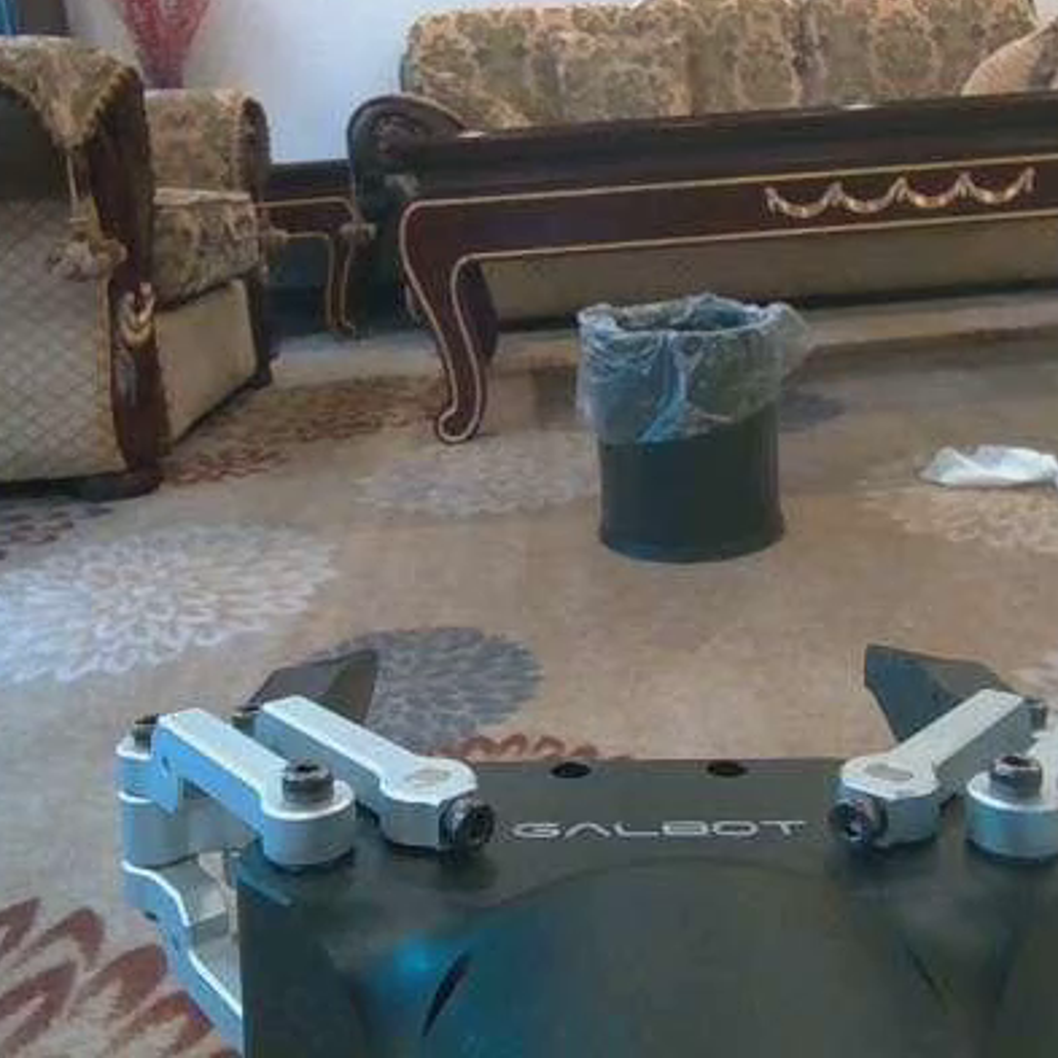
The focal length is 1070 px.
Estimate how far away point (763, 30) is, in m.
3.440
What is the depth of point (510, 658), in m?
1.009
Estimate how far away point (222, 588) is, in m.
1.247
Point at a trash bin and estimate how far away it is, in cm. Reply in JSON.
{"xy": [682, 378], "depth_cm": 115.6}
